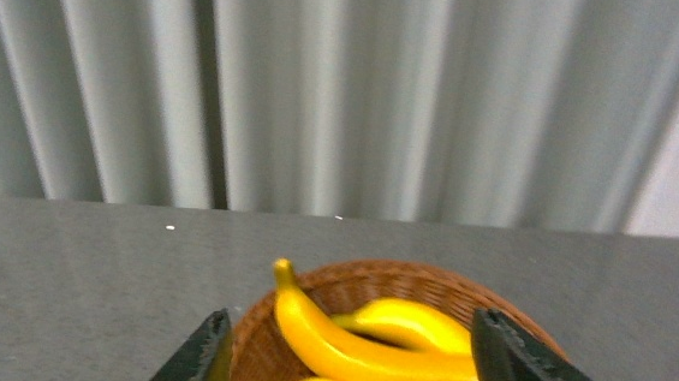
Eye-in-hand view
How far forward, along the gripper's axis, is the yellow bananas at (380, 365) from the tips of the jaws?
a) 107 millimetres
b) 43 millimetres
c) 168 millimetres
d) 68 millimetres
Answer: c
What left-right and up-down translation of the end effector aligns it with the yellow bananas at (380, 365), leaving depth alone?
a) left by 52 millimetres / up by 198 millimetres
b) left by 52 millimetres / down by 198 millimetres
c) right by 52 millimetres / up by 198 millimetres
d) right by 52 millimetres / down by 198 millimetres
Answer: d
